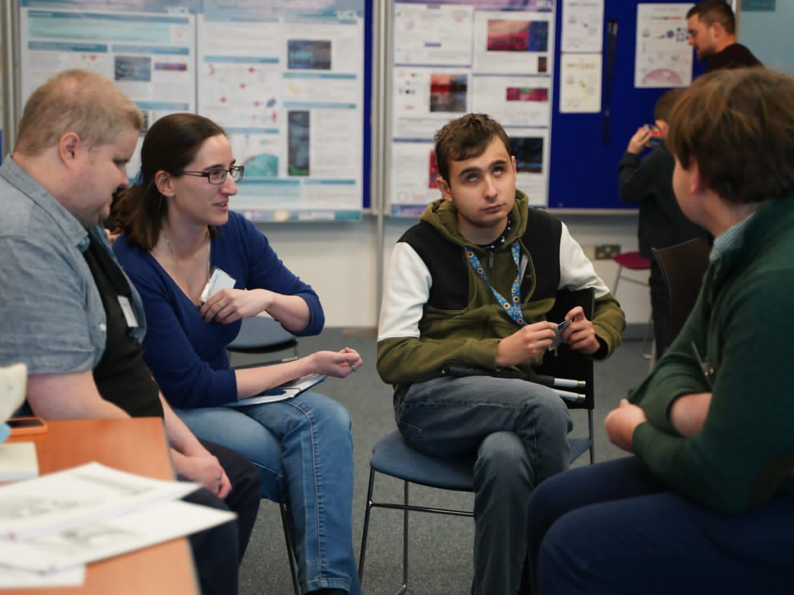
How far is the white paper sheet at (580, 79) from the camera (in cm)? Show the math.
Edges: (580, 53), (580, 113)
Actual size ≈ 32.3 cm
Apparent size = 113 − 53 = 60 px
Focal length ≈ 1020 px
Depth = focal length × actual size ÷ apparent size = 1020 × 32.3 ÷ 60 = 549.1 cm
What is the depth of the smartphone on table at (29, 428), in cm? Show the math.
Edges: (9, 427), (46, 425)
Actual size ≈ 5.5 cm
Apparent size = √((46 − 9)² + (427 − 425)²) = 37 px
Depth = focal length × actual size ÷ apparent size = 1020 × 5.5 ÷ 37 = 151.6 cm
